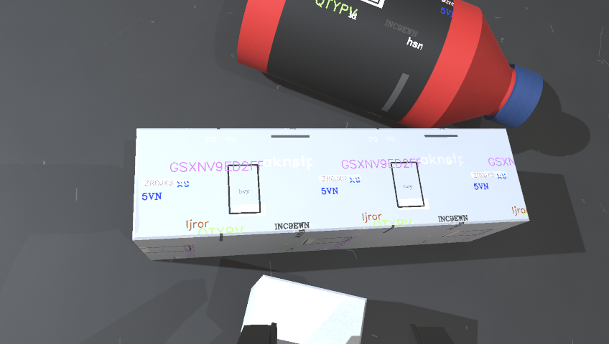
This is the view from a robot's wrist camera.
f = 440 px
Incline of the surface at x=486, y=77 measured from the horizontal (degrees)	46
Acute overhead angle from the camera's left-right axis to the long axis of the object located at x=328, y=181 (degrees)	5
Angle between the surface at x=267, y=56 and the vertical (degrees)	6
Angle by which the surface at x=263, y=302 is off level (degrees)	1
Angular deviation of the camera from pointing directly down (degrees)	22
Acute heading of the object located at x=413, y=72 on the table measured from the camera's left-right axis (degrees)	17
